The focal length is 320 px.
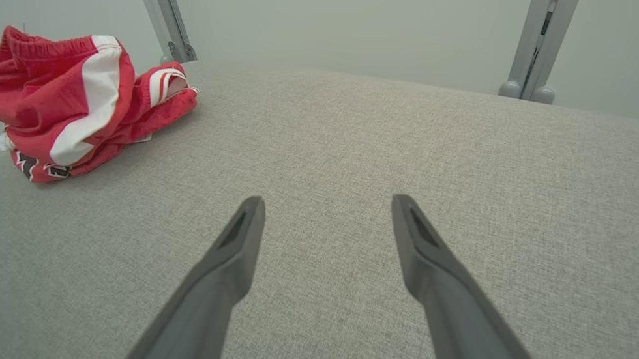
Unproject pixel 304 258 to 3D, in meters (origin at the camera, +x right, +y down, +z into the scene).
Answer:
(-0.011, 0.057, 0.232)

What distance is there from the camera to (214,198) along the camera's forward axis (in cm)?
28.6

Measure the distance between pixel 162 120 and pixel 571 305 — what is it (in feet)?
1.289

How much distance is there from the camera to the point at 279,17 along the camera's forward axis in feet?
2.857

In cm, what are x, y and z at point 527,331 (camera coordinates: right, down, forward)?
(11.9, 8.7, 18.1)

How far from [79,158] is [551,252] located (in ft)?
1.331

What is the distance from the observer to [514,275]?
206 millimetres

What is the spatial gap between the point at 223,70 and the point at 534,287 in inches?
19.66

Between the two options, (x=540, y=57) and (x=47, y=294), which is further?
(x=540, y=57)

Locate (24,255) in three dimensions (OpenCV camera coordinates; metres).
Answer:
(-0.261, 0.068, 0.273)

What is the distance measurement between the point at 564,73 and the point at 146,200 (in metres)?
0.776

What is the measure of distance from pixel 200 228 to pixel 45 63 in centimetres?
21.6

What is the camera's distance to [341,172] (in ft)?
0.965

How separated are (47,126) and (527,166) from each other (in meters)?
0.438

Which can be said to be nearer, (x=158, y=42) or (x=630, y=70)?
(x=630, y=70)

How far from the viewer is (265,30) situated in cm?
91.5

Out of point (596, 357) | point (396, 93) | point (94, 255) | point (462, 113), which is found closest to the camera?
point (596, 357)

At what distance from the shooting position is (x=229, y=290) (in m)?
0.078

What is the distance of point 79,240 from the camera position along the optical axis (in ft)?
0.896

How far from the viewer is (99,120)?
0.291 m

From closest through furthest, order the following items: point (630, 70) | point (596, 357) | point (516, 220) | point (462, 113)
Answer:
point (596, 357), point (516, 220), point (462, 113), point (630, 70)

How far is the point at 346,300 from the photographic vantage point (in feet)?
0.677
